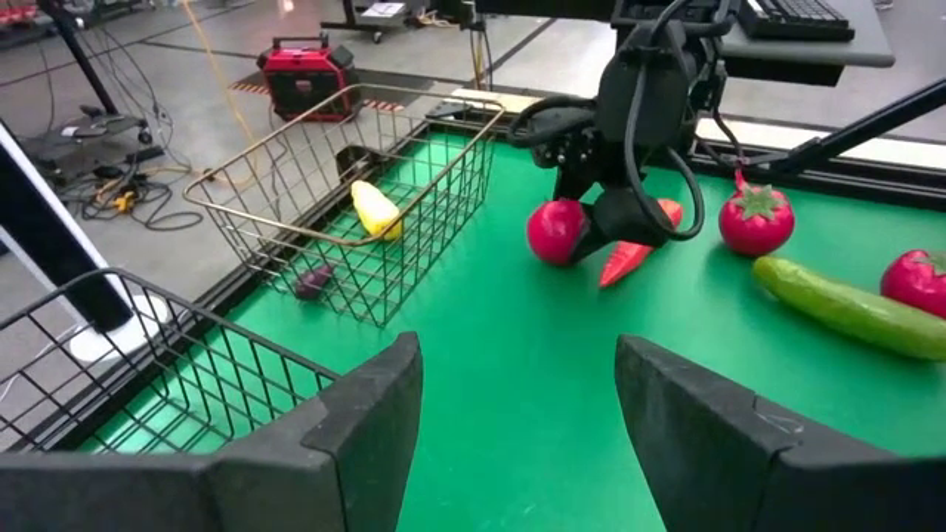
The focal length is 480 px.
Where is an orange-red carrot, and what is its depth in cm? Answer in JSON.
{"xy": [618, 263], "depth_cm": 47.6}
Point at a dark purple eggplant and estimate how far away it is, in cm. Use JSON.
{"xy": [314, 280], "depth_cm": 49.8}
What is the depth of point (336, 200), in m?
0.61
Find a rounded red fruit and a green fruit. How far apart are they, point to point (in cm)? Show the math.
Rounded red fruit: pixel (556, 220), depth ≈ 47.2 cm
Green fruit: pixel (852, 311), depth ≈ 38.9 cm
Difference in the image plane ≈ 24.4 cm
Depth difference = 47.2 − 38.9 = 8.3 cm
Straight-line distance = √(difference in the image plane² + depth difference²) = √(24.4² + 8.3²) = 25.8 cm
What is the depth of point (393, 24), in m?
3.82
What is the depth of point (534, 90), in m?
2.84
